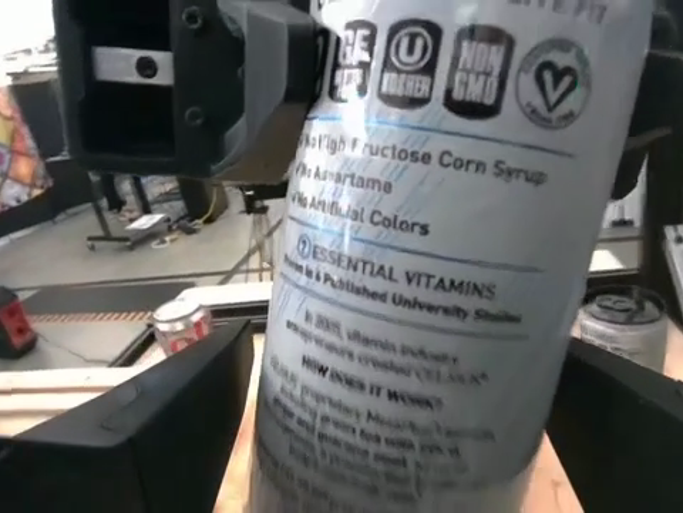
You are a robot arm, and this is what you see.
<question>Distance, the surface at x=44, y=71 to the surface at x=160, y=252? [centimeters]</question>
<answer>About 253.2 centimeters</answer>
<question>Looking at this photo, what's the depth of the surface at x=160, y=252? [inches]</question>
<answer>About 150.1 inches</answer>
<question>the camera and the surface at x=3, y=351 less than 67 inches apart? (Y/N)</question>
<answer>N</answer>
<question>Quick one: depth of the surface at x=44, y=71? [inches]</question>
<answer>About 183.9 inches</answer>
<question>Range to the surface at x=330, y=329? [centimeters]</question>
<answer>About 6.8 centimeters</answer>
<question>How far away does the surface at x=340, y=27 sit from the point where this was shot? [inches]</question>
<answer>About 2.6 inches</answer>
